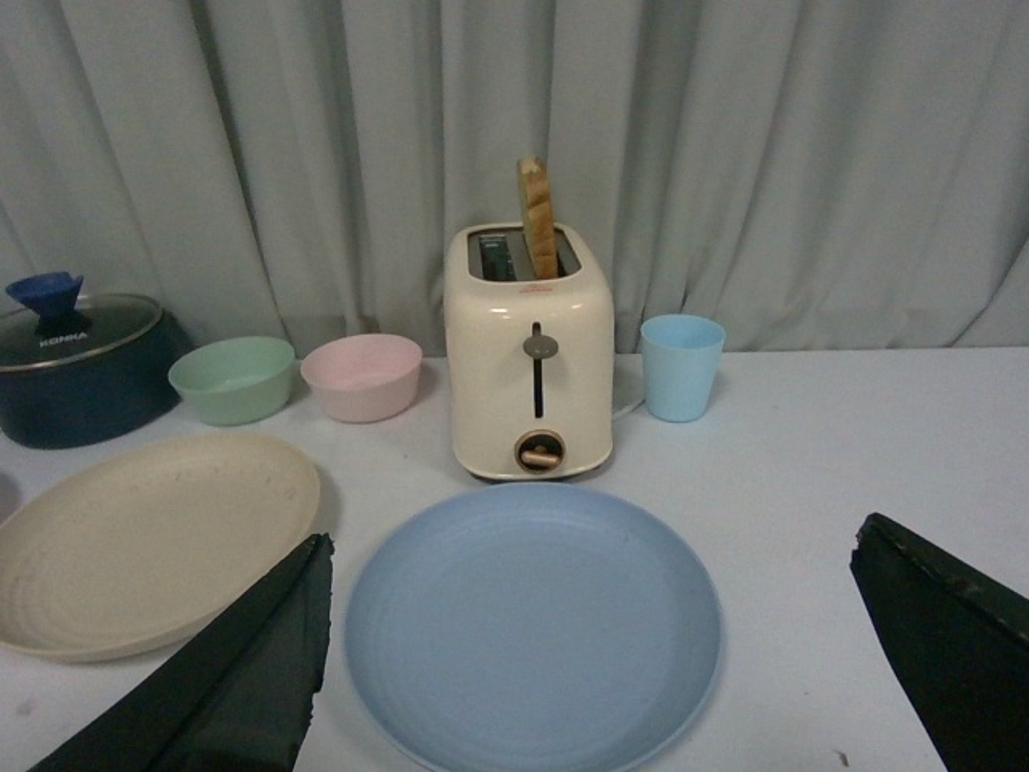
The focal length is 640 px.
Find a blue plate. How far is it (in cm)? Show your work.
Position in the image: (531, 624)
Edges: (344, 628), (721, 628)
Span in pixels = 721 − 344 = 377 px
Actual span ≈ 22.1 cm
Depth = focal length × actual span / span in pixels = 640 × 22.1 / 377 = 37.5 cm
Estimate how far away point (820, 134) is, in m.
0.583
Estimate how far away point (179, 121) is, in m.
0.563
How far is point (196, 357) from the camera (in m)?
0.644
